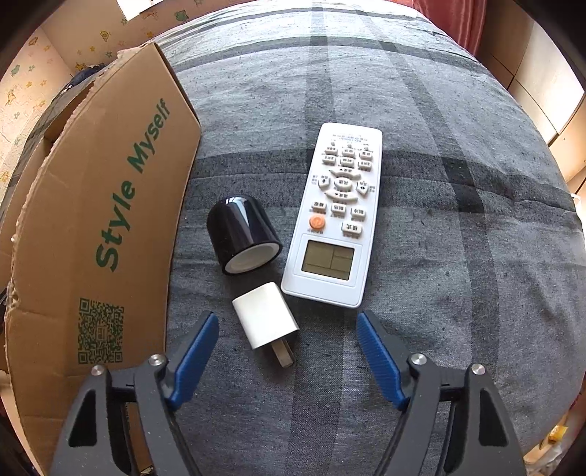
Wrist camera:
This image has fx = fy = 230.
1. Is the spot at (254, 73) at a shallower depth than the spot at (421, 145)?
No
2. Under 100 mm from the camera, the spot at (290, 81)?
No
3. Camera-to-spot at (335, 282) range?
About 122 mm.
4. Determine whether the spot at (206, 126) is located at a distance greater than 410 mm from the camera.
No
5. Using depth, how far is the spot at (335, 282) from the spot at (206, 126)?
That's roughly 193 mm.
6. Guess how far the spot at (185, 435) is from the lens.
Roughly 108 mm from the viewpoint.
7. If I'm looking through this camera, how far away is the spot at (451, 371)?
The depth is 62 mm.
